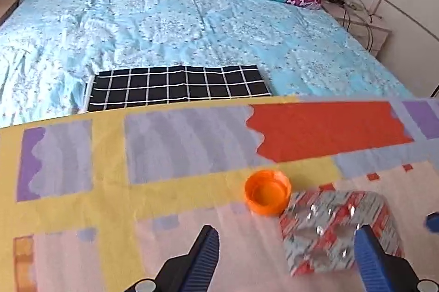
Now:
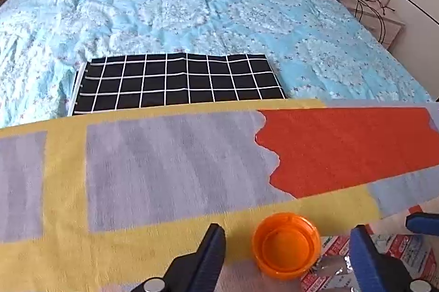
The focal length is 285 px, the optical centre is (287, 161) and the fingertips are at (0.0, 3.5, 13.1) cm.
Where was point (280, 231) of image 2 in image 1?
[264, 182]
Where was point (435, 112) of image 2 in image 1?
[397, 104]
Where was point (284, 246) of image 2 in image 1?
[266, 191]
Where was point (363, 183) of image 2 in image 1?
[329, 155]
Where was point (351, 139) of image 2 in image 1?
[320, 124]
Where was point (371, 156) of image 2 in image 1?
[337, 136]
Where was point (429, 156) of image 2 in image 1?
[389, 138]
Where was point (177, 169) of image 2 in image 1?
[190, 143]
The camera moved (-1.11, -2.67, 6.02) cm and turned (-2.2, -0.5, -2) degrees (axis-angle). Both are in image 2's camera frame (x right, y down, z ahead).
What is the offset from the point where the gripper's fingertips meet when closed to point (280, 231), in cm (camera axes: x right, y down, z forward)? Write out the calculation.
Same point in image 1: (264, 182)
Lens distortion: small
Corrected for the turn = (264, 182) rotated by (2.2, 0.5, 2) degrees = (266, 170)
Shift in y = 170 − 231 = -61 px
Pixels from centre = 170 − 161 = 9 px
Depth = (focal length × move down − pixels from centre × move ahead) / shift = (285 × (-2.67) − 9 × 6.02) / (-61) = (-760.95 − 54.18) / (-61) = -815.13 / (-61) = 13.4 cm
Right of the camera = (x − centre x) × depth / focal length = (280 − 287) × 13.4 / 285 = -0.3 cm
Down from the camera = (y − centre y) × depth / focal length = (231 − 161) × 13.4 / 285 = 3.3 cm
Offset = (right, down, depth) − fingertips = (-0.3, 3.3, 13.4) − (0.0, 3.5, 13.1) = (-0.3, -0.2, 0.3) cm
If I closed now, would that point be between the fingertips? yes
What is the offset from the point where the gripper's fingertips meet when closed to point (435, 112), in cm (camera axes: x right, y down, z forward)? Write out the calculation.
Same point in image 1: (397, 104)
Lens distortion: too large to triangulate
Estimated depth ≈ 26.6 cm
Right of the camera ≈ 15.4 cm
Down from the camera ≈ -5.1 cm
Offset = (right, down, depth) − fingertips = (15.4, -5.1, 26.6) − (0.0, 3.5, 13.1) = (15.4, -8.6, 13.5) cm
If I closed now, would that point be between the fingertips? no
